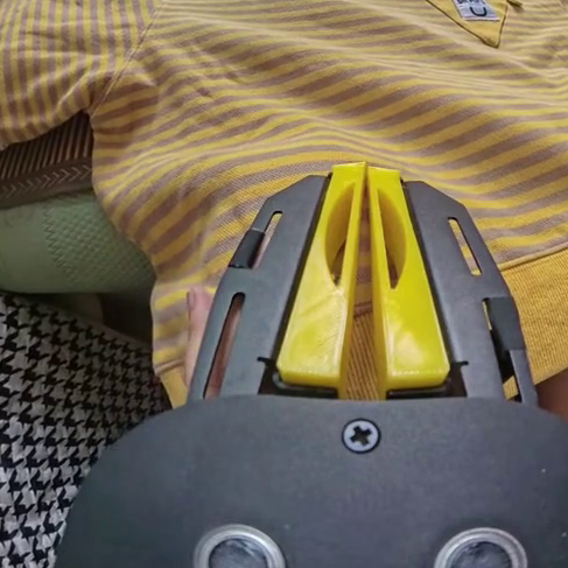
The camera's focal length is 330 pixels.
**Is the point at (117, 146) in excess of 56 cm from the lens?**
No

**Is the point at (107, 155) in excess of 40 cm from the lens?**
No

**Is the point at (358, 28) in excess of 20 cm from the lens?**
Yes

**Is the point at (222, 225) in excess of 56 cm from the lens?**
No

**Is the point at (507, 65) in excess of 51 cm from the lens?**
No

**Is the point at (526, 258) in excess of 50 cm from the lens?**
No

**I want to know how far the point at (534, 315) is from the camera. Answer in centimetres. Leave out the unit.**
18.4

